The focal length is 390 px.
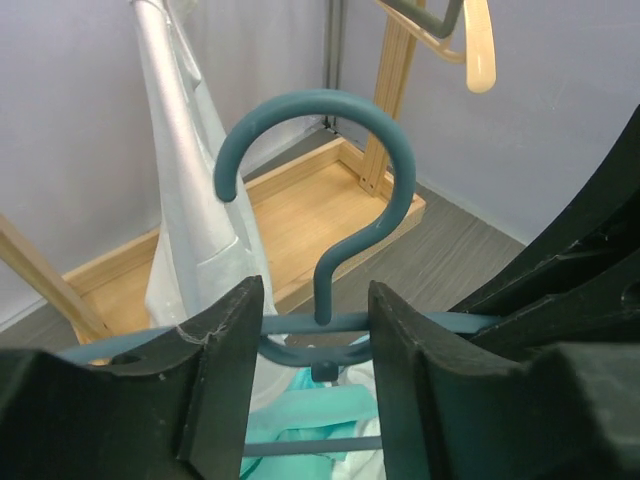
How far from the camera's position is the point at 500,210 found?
763 mm

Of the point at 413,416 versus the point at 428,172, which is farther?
the point at 428,172

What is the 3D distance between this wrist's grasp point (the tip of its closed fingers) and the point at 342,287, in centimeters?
49.6

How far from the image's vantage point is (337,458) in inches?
12.85

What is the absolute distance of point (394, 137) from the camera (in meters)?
0.101

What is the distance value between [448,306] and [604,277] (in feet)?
1.709

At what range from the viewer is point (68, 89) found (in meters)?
0.497

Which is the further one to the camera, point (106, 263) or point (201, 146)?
point (106, 263)

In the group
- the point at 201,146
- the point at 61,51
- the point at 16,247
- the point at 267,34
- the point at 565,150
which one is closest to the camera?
the point at 201,146

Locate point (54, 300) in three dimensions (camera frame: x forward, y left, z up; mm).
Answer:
(418, 287, -63)

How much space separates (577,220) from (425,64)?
652 millimetres

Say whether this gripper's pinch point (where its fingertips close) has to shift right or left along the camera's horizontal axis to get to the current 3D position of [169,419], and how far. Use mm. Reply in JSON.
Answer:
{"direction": "left", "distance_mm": 20}

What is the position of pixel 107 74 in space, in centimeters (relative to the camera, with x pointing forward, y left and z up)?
(52.3, 28.7, 22.6)

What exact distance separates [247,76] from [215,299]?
571mm

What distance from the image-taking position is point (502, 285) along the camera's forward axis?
154 mm

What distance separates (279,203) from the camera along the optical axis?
2.447 ft

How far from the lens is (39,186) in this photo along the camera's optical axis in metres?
0.535

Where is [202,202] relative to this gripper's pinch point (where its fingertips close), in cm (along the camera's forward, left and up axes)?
(6.6, 6.3, 3.9)

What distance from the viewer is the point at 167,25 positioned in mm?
213

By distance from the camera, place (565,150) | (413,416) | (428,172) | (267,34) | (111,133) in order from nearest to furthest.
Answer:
1. (413,416)
2. (111,133)
3. (565,150)
4. (267,34)
5. (428,172)

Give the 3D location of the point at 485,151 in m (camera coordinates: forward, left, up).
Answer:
(0.717, -0.304, 0.166)

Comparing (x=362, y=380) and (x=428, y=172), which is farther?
(x=428, y=172)

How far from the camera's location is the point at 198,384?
71 mm

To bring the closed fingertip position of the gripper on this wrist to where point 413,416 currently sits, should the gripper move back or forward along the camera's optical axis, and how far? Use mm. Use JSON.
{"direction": "back", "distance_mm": 71}

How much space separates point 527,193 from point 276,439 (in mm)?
611

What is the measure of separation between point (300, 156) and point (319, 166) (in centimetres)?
7.2

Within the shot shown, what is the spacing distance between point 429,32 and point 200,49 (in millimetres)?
423
